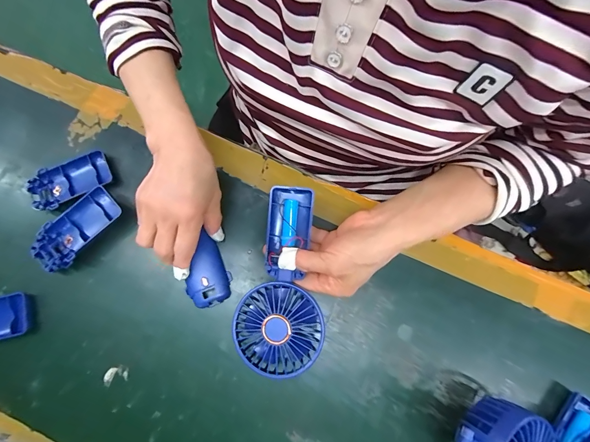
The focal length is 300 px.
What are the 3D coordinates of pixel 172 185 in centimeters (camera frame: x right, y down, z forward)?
(-11.3, -3.2, 26.9)

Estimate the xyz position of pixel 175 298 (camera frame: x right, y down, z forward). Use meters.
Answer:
(-0.134, 0.086, 0.326)

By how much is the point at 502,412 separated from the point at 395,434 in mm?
102

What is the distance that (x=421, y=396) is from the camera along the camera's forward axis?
325 millimetres

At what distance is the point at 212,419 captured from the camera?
0.984 ft

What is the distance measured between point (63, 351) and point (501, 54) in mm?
457

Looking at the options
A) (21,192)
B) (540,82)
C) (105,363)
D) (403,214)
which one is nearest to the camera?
(540,82)

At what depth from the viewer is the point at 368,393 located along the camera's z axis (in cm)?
32.0

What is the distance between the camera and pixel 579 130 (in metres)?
0.258

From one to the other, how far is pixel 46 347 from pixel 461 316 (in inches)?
17.44

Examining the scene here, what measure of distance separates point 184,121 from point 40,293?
0.842 feet

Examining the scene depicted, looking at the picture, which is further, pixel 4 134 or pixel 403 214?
pixel 4 134

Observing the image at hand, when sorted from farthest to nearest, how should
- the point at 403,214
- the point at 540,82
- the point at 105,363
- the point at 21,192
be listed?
1. the point at 21,192
2. the point at 105,363
3. the point at 403,214
4. the point at 540,82

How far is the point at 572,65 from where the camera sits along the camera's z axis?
182 mm

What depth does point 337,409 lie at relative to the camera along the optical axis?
0.318 m

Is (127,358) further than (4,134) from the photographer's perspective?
No

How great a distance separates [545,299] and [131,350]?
0.451 m

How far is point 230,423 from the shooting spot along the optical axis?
0.984 ft

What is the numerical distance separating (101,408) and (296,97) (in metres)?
0.365

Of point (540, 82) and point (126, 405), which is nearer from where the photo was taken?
point (540, 82)

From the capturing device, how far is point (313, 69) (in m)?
0.239

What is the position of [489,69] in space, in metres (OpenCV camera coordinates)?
(0.120, -0.094, 0.201)

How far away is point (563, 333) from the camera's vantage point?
14.08 inches
